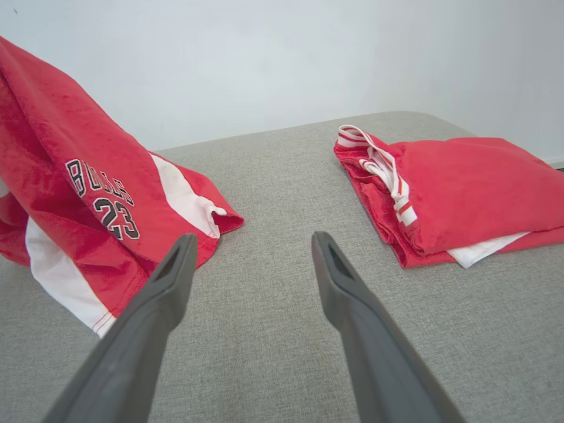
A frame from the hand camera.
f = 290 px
Prompt: Could you estimate how far the surface at <245, 22> is from the camera? [inches] Roughly is fine.
Response: 22 inches

Prompt: The surface at <290, 131> or the surface at <108, 206>: which one is nearer the camera?
Response: the surface at <108, 206>

Prompt: For the surface at <84, 110> and the surface at <304, 89>, whose distance to the camera is larger?
Response: the surface at <304, 89>

Prompt: The surface at <245, 22> is how far from the surface at <84, 110>? [inches] Roughly is fine.
Response: 18 inches

Prompt: what is distance of the surface at <45, 375> to the camera
[inches] Roughly is fine.
Response: 7 inches

Prompt: Tell me how far into the scene the surface at <150, 68> sits, measured from the camera. [inches] Roughly is fine.
Response: 22 inches

